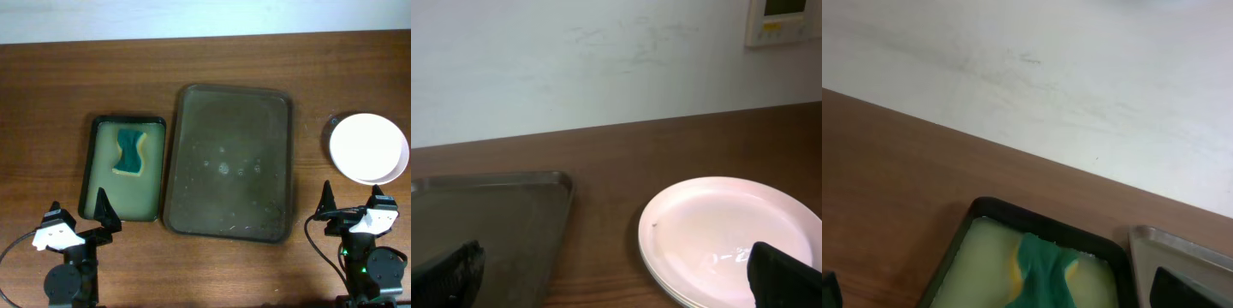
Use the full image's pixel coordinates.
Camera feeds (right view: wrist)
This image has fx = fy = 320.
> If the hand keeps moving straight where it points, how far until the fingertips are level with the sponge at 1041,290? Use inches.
approx. 6 inches
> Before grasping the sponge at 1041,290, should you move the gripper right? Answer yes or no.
yes
